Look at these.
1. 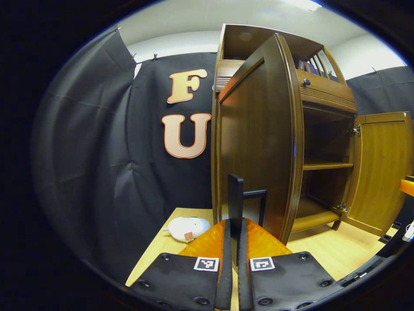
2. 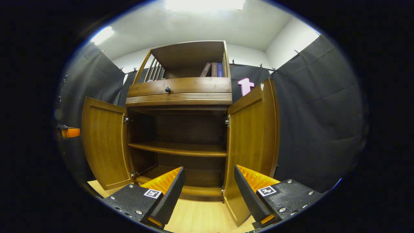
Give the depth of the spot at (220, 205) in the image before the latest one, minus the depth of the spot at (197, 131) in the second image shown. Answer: -48.5 cm
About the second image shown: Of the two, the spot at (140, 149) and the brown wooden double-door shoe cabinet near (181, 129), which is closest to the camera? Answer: The spot at (140, 149)
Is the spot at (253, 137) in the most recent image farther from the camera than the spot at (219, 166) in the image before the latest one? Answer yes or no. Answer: No
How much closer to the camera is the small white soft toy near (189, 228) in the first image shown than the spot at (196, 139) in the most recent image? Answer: 34.2 cm
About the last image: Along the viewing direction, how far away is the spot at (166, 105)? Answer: 46.8 cm
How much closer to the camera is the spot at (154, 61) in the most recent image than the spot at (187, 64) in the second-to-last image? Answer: 15.8 cm
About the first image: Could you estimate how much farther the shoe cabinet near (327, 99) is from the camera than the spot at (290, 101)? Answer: 21.3 cm
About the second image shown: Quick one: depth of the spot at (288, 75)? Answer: 88.1 cm
